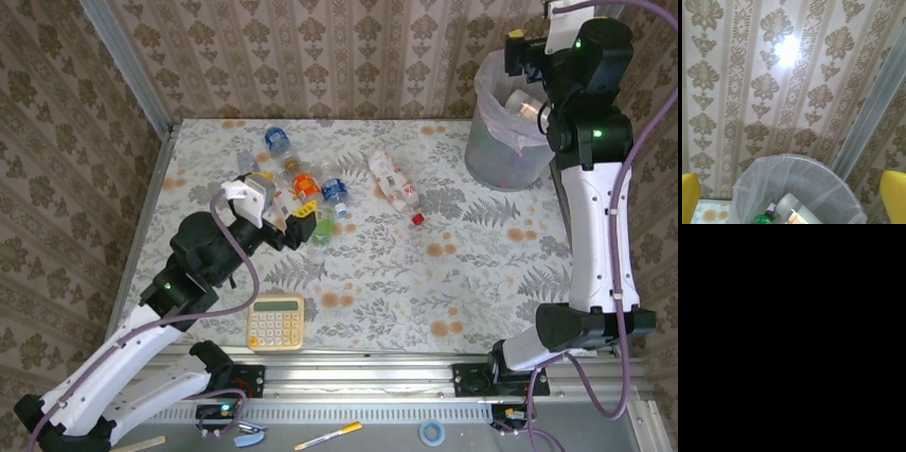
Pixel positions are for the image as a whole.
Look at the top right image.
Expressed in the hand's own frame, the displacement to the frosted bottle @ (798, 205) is 0.028 m right, 0.340 m down and 0.248 m forward.
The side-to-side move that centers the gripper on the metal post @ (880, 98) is 0.229 m right.
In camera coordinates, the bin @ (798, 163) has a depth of 0.471 m.
